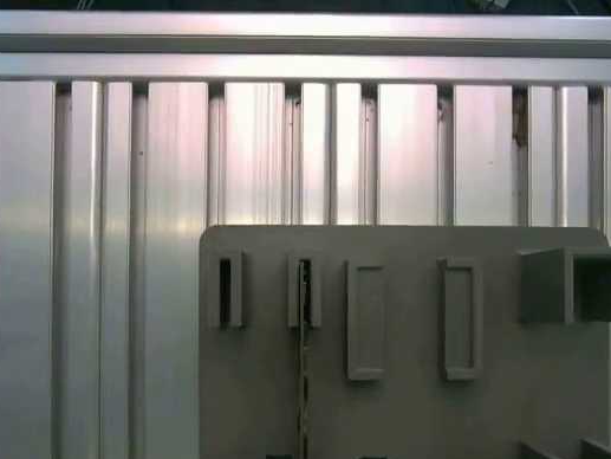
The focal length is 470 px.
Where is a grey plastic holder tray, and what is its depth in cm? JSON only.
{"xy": [453, 372], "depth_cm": 22.2}
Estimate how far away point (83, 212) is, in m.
0.242
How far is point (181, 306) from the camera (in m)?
0.240
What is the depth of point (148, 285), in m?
0.241
